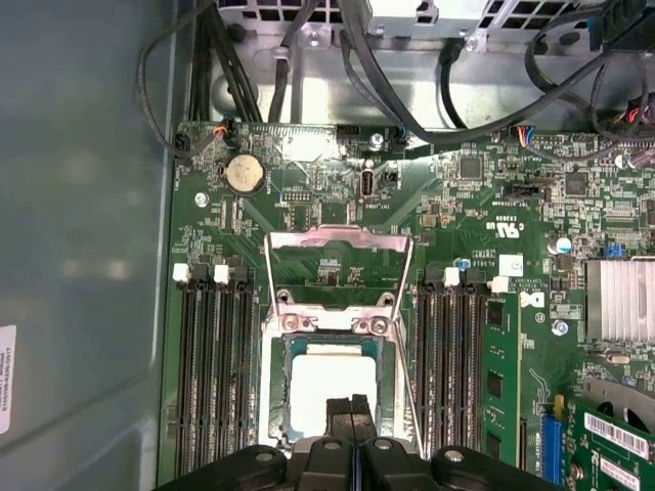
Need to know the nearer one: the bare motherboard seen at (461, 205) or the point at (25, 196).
The point at (25, 196)
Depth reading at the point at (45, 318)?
12.8 cm
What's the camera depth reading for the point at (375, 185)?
22.1 cm
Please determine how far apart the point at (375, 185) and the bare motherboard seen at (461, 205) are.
4.8 cm
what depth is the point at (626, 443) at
16.2 cm
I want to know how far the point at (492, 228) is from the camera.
22.0 cm
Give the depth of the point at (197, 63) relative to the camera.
24.1 cm
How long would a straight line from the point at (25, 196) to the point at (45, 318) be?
3.9 cm
